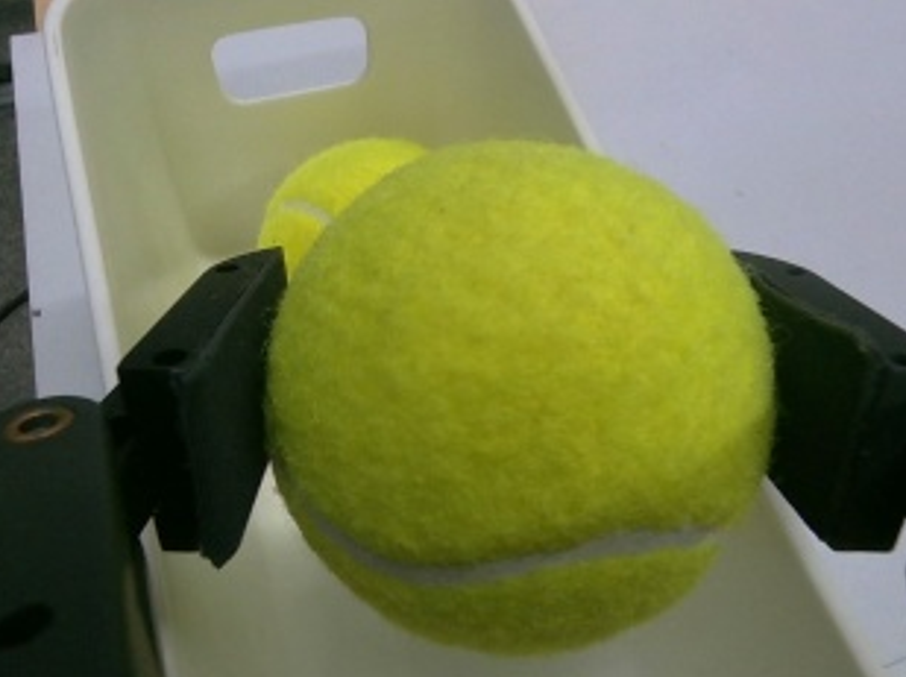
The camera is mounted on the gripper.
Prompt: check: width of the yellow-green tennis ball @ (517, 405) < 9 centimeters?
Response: yes

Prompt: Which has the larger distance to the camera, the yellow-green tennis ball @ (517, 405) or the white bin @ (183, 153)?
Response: the white bin

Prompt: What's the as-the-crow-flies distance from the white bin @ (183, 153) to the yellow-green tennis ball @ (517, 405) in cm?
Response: 15.1 centimeters

